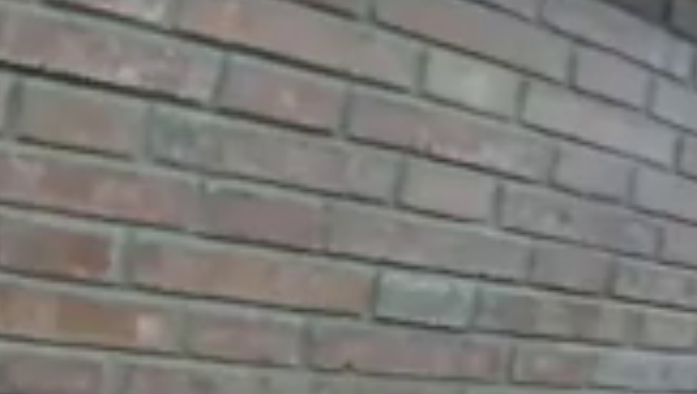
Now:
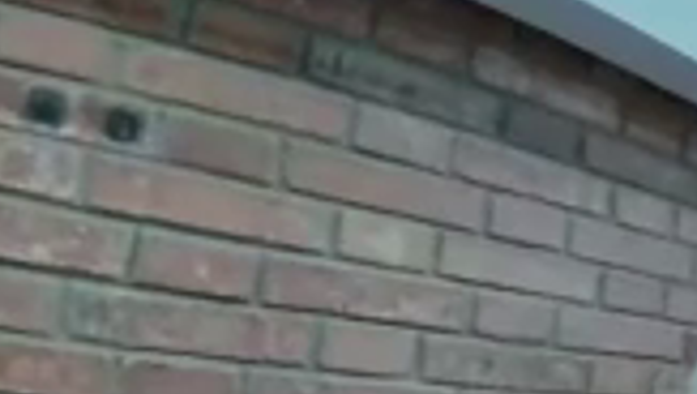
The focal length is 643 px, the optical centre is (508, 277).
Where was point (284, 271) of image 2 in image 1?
[370, 107]
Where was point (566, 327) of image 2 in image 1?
[642, 189]
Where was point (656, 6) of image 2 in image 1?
out of view
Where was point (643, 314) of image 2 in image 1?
out of view
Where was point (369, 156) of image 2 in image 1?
out of view
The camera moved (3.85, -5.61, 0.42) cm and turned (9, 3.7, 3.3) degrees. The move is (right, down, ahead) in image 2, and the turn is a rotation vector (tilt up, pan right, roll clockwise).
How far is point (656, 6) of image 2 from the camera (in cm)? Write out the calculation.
In image 1: out of view, so can't triangulate
Depth ≈ 70.5 cm
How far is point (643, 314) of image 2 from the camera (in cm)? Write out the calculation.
In image 1: out of view, so can't triangulate
Depth ≈ 88.2 cm
